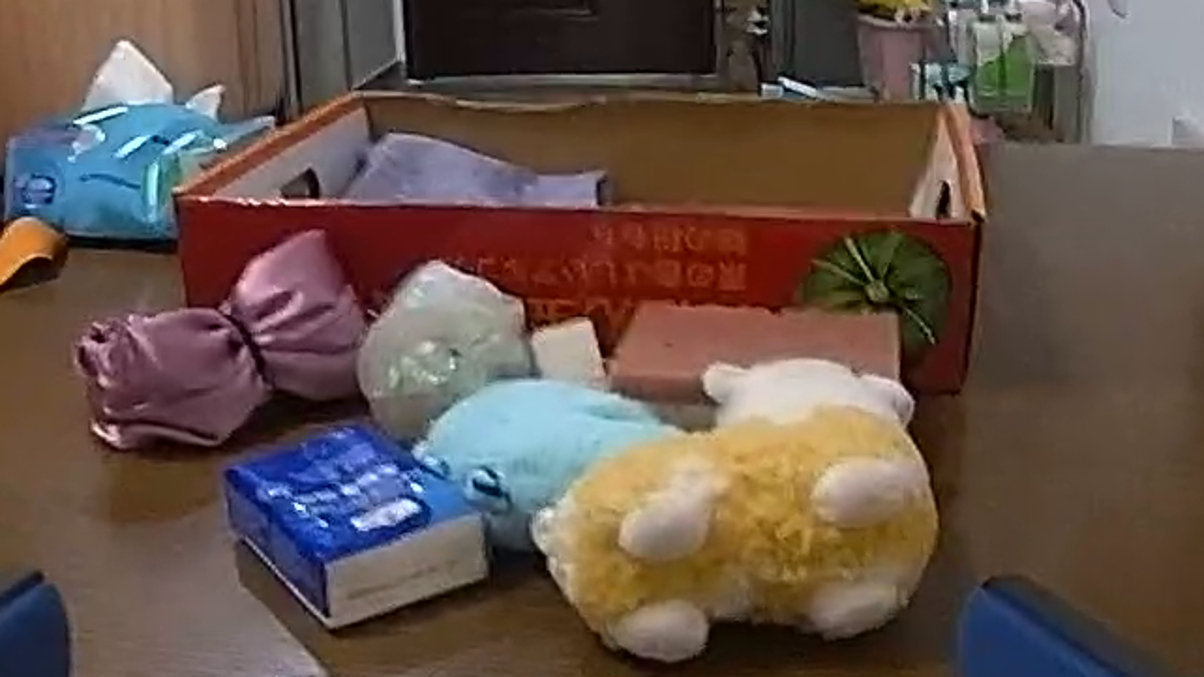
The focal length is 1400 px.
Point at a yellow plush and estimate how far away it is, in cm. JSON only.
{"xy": [801, 509], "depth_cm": 34.6}
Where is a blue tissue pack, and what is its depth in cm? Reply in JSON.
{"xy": [344, 516], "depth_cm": 39.4}
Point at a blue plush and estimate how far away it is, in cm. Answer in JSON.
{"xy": [520, 441], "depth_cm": 41.3}
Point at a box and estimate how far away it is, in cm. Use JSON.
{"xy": [698, 162], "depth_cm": 73.6}
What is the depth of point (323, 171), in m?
0.713
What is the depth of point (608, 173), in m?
0.747
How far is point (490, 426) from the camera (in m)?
0.422
